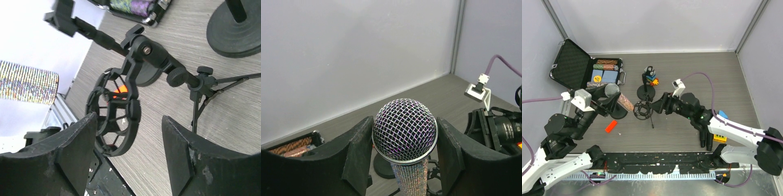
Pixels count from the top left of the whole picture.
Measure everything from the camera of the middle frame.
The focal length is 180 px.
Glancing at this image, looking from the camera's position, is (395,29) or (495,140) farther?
(395,29)

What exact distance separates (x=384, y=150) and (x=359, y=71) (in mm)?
722

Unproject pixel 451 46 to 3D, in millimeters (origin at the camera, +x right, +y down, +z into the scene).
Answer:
(346, -298, 992)

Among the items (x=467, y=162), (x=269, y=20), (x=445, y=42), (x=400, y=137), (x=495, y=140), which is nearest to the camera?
(x=467, y=162)

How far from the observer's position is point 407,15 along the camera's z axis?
762 mm

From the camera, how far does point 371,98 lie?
2.868 feet

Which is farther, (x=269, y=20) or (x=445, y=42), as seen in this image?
(x=445, y=42)

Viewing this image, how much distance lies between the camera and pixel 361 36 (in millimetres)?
708

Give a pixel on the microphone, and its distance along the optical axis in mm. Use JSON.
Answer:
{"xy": [405, 128], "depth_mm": 115}

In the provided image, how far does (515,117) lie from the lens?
1.042ft

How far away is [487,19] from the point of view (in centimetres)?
78.3

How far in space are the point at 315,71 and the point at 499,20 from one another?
80.3cm

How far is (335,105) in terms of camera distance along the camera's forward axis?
793 mm

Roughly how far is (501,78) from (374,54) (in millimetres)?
617

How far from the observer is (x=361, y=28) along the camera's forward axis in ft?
2.27

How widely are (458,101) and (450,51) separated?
346 mm

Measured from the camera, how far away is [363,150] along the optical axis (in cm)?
7.8

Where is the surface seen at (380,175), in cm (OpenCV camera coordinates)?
(-0.3, 2.2, 5.1)
